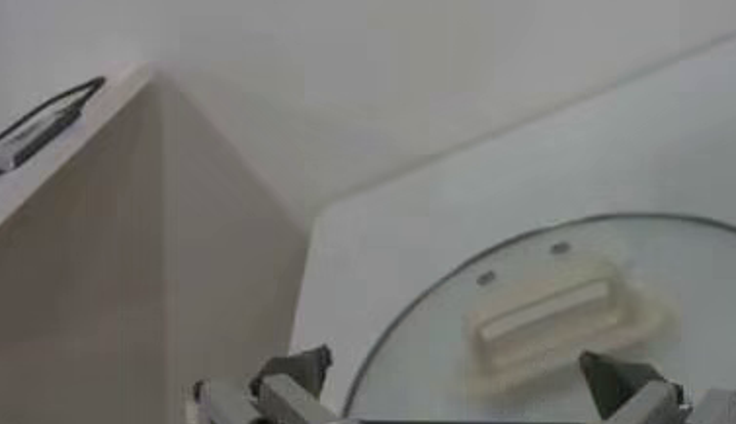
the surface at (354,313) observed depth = 50.4 cm.
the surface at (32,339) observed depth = 81.3 cm.
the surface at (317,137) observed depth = 65.8 cm.
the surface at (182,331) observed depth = 79.3 cm.
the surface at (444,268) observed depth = 49.5 cm.
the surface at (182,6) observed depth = 60.5 cm.
